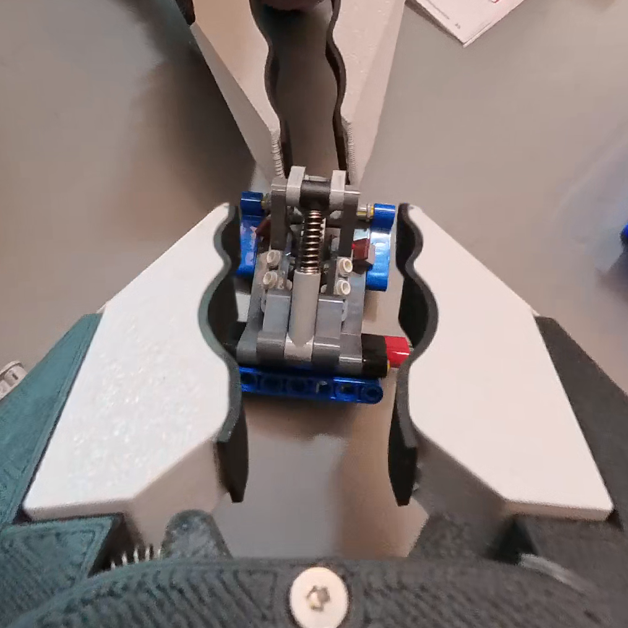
| sensor-to-pixel (283, 328) distance | 148 millimetres |
| line length pixel (107, 455) to pixel (168, 486) | 10 millimetres |
| range pixel (244, 247) to pixel (355, 550) | 107 millimetres |
| farther from camera (pixel (355, 550) vs pixel (542, 190)) | pixel (542, 190) |
| pixel (391, 516) camera range | 174 millimetres |
